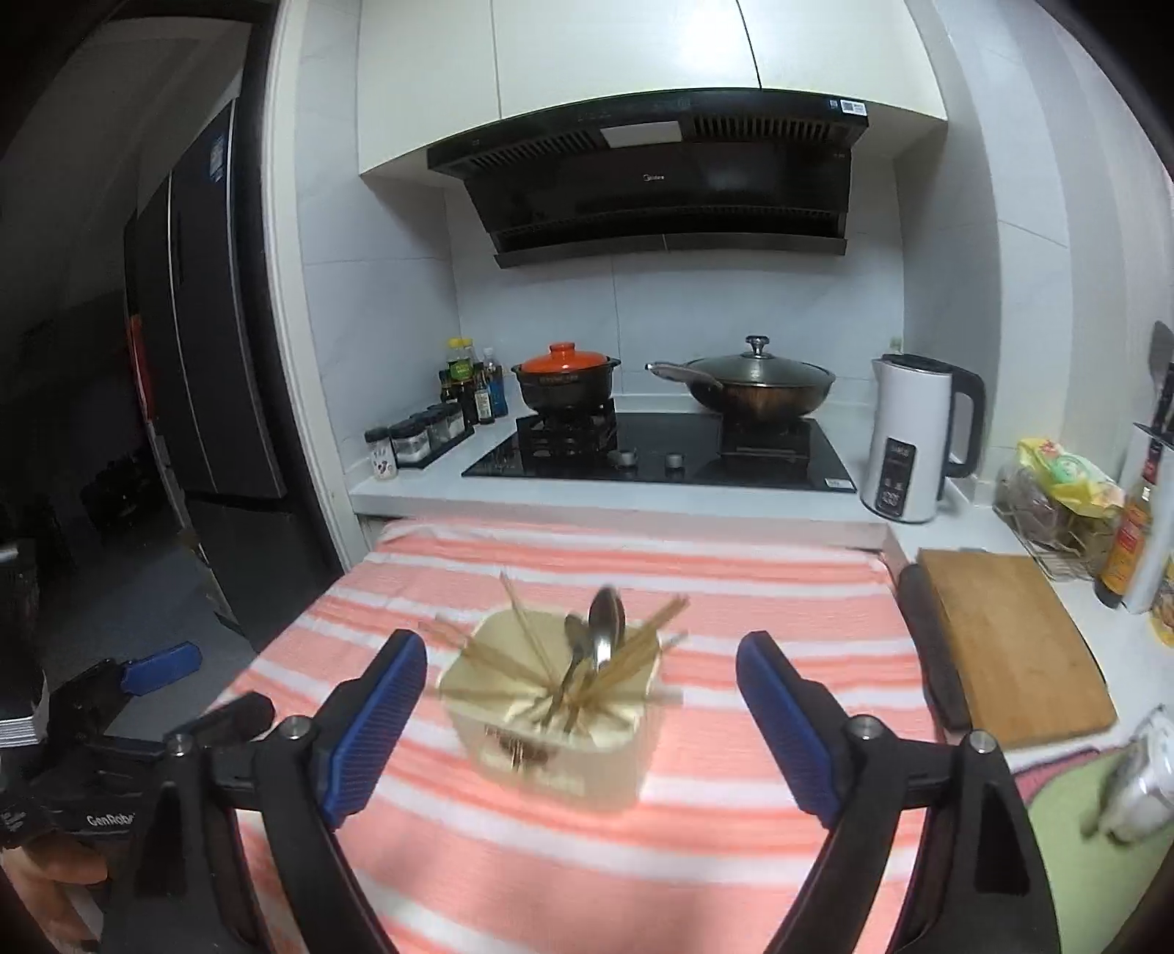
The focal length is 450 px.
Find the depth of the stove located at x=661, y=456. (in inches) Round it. Estimated at 35 in.
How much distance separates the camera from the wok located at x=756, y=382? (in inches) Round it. About 29 in.
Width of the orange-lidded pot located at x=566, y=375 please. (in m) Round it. About 0.20 m across.
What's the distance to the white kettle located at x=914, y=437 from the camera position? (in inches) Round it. About 20 in from the camera.
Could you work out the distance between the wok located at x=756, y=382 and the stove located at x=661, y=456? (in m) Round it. I get 0.25 m.
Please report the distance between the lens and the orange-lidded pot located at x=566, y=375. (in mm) Its depth is about 901 mm.
